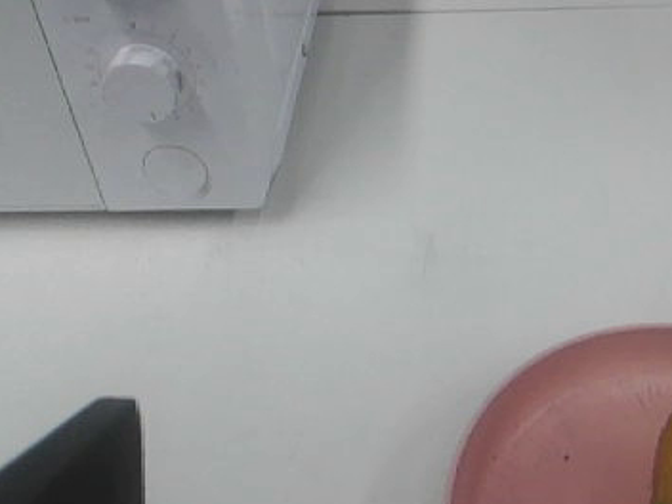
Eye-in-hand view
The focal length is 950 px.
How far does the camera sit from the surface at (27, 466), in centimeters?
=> 10.3
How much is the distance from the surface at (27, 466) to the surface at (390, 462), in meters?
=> 0.347
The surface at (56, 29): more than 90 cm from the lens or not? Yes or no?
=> No.
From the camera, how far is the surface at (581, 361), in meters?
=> 0.441
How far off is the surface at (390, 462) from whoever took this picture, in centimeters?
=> 43.7
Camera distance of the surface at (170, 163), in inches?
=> 21.1
